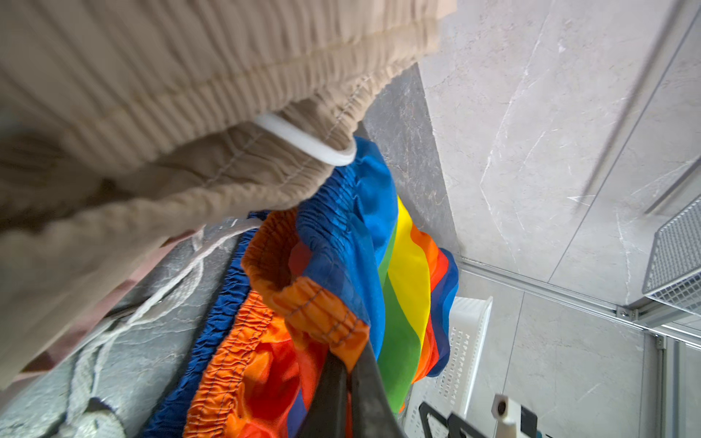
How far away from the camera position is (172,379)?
139 millimetres

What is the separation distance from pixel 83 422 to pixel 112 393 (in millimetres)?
12

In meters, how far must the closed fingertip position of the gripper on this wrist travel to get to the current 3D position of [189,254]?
0.100

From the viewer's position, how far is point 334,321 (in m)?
0.075

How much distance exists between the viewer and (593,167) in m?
0.344

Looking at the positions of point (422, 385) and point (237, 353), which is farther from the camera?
point (422, 385)

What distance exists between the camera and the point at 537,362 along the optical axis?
0.678m

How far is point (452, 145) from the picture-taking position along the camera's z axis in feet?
1.395

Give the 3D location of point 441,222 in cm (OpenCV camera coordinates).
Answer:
(19.1, 2.5, 51.2)

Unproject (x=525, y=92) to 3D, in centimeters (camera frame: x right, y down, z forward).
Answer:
(21.5, -13.5, 30.1)

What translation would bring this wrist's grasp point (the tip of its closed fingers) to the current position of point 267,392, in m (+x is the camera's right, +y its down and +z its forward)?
(-0.055, 0.066, 0.073)

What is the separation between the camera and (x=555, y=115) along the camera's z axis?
0.308m

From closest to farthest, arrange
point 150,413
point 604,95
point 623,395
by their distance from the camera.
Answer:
point 150,413 < point 604,95 < point 623,395

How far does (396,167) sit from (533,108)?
191mm

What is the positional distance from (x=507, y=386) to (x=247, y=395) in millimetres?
813

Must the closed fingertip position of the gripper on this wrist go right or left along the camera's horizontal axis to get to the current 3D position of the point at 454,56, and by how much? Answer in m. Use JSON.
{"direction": "right", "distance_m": 0.129}

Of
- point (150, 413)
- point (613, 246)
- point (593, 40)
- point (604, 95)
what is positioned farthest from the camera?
point (613, 246)

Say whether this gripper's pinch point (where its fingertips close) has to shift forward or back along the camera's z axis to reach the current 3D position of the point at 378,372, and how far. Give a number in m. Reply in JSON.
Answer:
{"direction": "back", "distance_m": 0.021}

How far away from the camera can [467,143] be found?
407 millimetres

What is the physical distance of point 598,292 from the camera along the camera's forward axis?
631 millimetres

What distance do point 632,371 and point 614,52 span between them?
75.6cm

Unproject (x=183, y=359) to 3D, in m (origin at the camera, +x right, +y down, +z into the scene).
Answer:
(-0.097, 0.081, 0.142)

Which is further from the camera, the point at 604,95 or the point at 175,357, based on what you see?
the point at 604,95

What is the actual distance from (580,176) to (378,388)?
457 millimetres

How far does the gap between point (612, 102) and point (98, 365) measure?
1.532ft

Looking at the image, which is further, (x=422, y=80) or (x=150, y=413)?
(x=422, y=80)

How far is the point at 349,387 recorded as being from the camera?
0.072 meters
